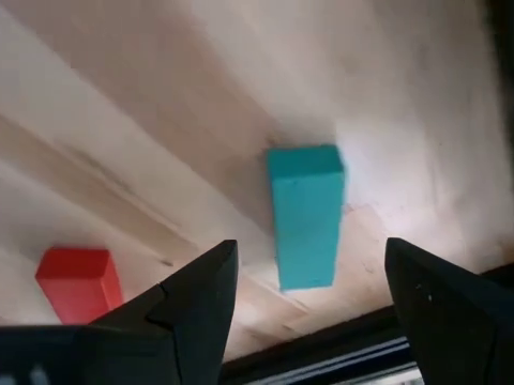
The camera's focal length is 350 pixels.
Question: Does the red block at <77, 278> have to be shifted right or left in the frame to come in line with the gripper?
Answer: right

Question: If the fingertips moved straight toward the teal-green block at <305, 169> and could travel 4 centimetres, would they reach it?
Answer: Yes.

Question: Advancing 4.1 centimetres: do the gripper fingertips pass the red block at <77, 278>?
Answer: Yes.

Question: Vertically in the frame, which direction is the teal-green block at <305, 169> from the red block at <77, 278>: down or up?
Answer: up

